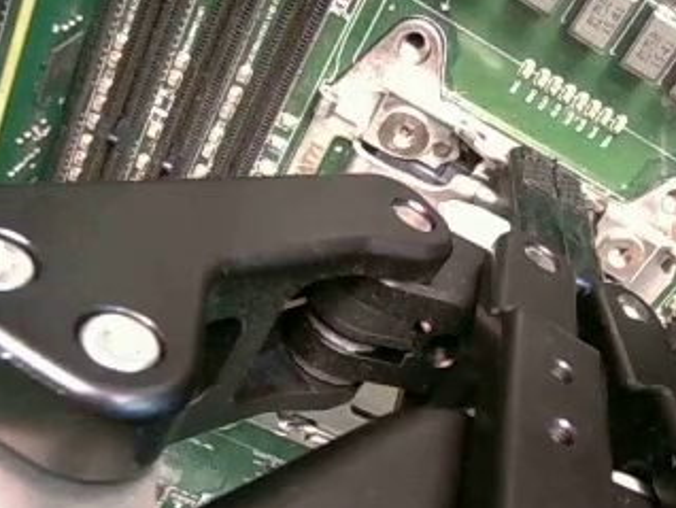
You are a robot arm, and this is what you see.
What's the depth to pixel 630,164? around 15.4cm
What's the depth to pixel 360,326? around 11.7cm
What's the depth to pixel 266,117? around 16.0cm
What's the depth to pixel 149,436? around 7.5cm
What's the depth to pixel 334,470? around 7.7cm
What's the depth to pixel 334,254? around 10.4cm
